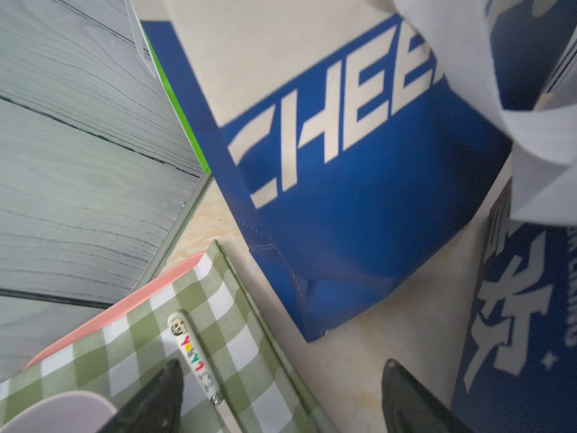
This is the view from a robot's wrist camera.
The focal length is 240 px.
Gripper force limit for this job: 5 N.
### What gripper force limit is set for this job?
The gripper force limit is 5 N.

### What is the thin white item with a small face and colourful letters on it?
It is a slim stick-like item, possibly a pen or a utensil handle, decorated with a face and letters.

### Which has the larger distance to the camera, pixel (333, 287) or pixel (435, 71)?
Pixel (333, 287).

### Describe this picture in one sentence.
Blue and white printed bags stand on a pale surface beside a green and white checked cloth with a thin white stick-like item on it, with dark gripper fingers at the bottom edge.

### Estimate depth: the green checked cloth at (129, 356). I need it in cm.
Approx. 18.4 cm.

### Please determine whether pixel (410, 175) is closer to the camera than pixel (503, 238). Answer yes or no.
Yes.

